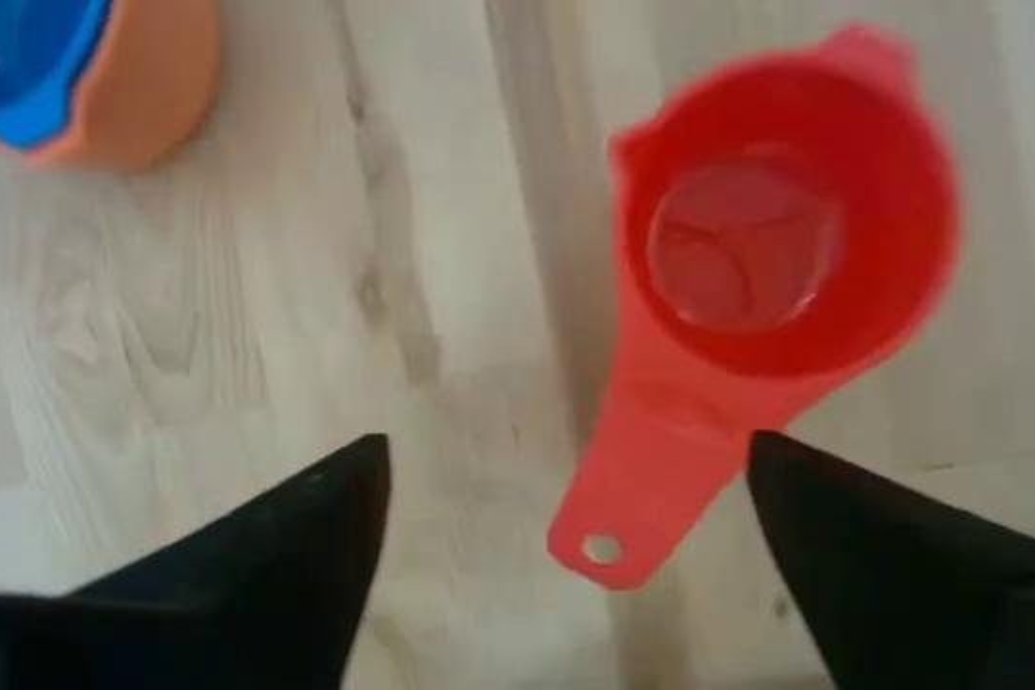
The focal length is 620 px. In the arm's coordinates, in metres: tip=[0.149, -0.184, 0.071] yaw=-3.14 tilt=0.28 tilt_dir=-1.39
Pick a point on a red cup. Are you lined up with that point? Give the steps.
Red cup: pixel (786, 242)
Where the gripper would land: (565, 396)
Offset right in the picture ≈ 0.062 m
Offset up in the picture ≈ 0.045 m
Picture right, in the arm's axes = (cos(yaw), sin(yaw)) = (cos(-3.14), sin(-3.14)) = (-1.000, -0.002)
Picture up, in the arm's axes = (-sin(yaw), cos(yaw)) = (0.002, -1.000)
Move = offset right × picture right + offset up × picture up = 0.062 × (-1.000, -0.002) + 0.045 × (0.002, -1.000) = (-0.062, -0.045) m
Target = tip + move = (0.149, -0.184) + (-0.062, -0.045) = (0.087, -0.229) m
Distance to move = √((-0.062)² + (-0.045)²) = 0.077 m
Lined up (within 0.02 m)? 0.077 ≥ 0.02, so no
